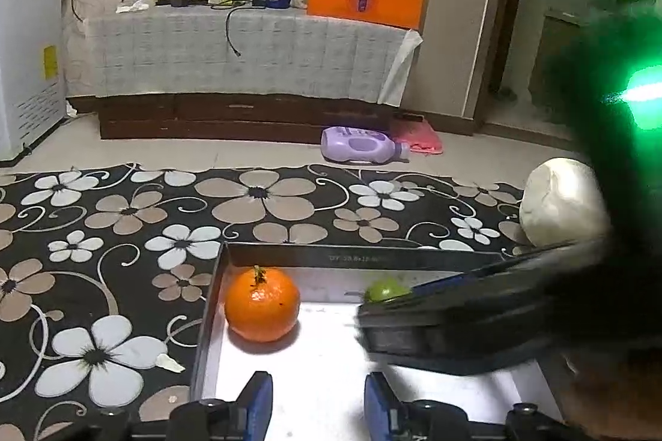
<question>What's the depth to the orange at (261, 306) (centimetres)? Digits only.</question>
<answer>23.3</answer>
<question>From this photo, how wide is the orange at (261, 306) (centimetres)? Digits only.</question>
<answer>4.0</answer>
